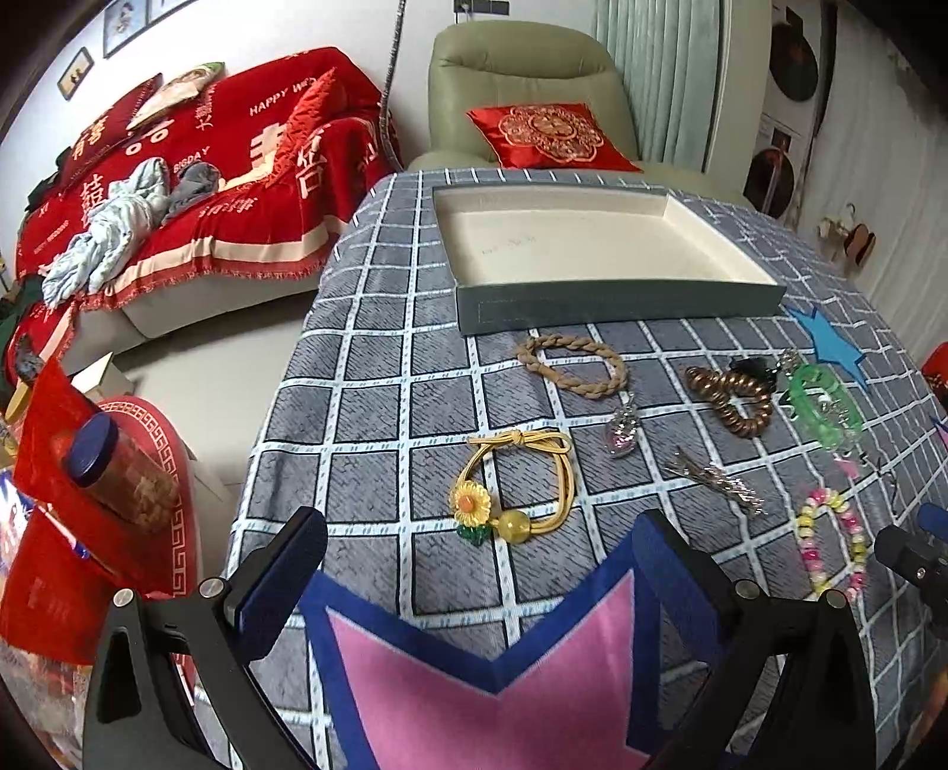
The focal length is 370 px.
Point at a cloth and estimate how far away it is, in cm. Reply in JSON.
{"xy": [205, 183], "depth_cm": 89.6}
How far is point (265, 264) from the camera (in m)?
0.830
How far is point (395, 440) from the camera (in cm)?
17.6
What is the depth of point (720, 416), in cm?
17.2
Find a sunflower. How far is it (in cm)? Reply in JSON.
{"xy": [472, 503], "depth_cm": 14.2}
